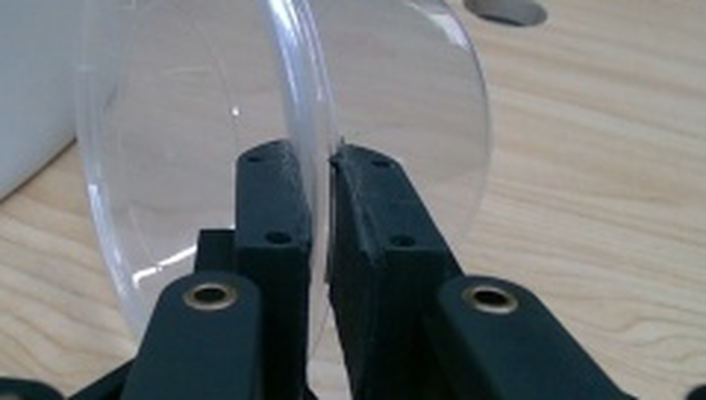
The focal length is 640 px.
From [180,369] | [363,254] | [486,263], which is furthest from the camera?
[486,263]

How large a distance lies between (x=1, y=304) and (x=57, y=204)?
0.048 metres

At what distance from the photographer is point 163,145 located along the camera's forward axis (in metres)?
0.192

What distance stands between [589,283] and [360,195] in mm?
168

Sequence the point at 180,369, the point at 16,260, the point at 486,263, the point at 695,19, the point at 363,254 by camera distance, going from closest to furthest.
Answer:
the point at 180,369, the point at 363,254, the point at 16,260, the point at 486,263, the point at 695,19

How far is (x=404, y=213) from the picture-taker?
87 mm

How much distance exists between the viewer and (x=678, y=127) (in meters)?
0.320

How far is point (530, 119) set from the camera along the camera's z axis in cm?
31.1

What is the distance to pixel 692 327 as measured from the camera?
22.8cm

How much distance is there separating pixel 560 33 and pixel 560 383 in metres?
0.354

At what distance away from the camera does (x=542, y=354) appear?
67 millimetres

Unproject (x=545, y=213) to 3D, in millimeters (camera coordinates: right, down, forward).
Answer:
(73, 5, 262)

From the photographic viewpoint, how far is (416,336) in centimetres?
8.1

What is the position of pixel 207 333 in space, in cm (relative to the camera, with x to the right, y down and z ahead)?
(-1.5, 1.4, 6.5)

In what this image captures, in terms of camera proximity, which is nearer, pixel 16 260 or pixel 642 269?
pixel 16 260

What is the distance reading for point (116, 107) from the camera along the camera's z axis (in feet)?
0.647

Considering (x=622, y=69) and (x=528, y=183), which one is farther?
(x=622, y=69)

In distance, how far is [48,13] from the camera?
0.213 meters

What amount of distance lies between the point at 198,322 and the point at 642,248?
0.223 m

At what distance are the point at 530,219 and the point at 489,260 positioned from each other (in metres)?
0.031

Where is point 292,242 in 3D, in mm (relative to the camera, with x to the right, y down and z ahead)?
(-8, 5, 81)

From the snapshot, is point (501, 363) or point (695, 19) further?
point (695, 19)

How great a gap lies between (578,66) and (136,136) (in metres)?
0.250
